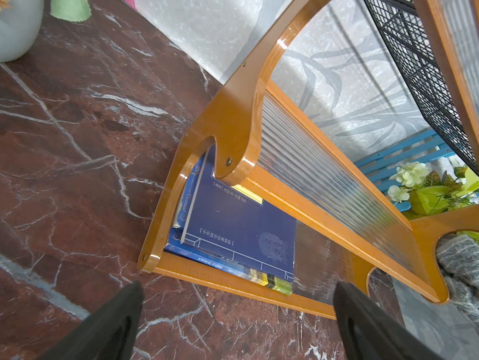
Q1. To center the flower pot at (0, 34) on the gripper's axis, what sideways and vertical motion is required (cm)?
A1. 20.5 cm to the left / 11.4 cm up

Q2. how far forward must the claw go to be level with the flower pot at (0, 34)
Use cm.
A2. ~14.5 cm

